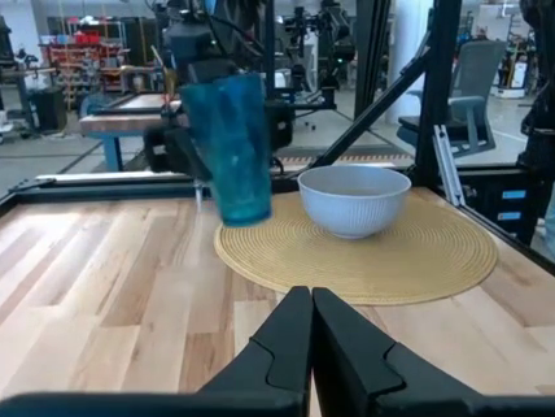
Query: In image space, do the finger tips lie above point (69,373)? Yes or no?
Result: Yes.
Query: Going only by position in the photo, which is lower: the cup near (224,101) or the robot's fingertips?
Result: The robot's fingertips.
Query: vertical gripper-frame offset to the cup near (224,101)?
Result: Up: 1.5 inches.
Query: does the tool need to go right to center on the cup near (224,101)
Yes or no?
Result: No.
